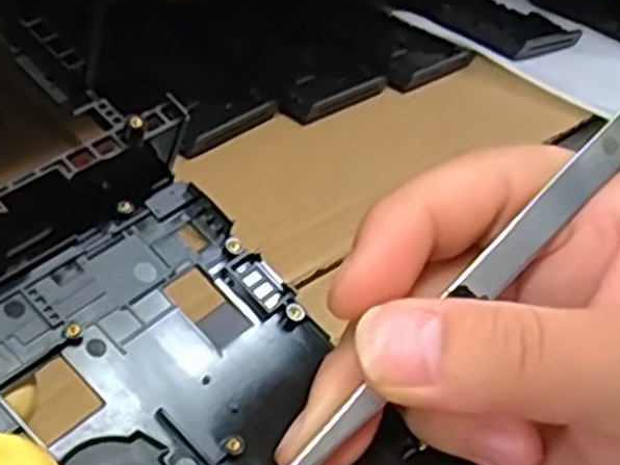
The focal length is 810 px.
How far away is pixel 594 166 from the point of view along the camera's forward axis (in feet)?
0.517

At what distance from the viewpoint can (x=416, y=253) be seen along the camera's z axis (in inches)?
5.66

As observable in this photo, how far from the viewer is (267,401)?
0.160m

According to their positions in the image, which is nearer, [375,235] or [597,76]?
[375,235]

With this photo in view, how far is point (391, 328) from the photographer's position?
0.450 feet

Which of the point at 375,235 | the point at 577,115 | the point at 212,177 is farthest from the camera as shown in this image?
the point at 577,115

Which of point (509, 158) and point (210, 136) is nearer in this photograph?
point (509, 158)

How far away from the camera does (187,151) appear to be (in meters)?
0.482

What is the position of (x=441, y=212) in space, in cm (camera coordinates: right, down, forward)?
(2.4, -0.3, 14.7)

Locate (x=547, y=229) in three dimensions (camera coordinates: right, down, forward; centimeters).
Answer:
(4.4, 0.0, 15.3)

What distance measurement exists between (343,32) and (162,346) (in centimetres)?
48.2

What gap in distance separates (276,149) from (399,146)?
7.8 cm

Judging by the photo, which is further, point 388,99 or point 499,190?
point 388,99

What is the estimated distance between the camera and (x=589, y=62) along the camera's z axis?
2.037ft

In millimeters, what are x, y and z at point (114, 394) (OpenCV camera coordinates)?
(-36, 30, 149)

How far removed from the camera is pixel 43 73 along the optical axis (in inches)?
7.36

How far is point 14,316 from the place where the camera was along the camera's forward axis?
0.151m

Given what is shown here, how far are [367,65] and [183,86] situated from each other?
0.127 m

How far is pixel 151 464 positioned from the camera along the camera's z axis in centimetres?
14.5

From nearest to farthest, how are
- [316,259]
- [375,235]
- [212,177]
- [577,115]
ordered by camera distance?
[375,235] < [316,259] < [212,177] < [577,115]

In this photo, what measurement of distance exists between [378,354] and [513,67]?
19.50 inches

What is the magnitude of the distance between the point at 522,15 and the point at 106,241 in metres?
0.588
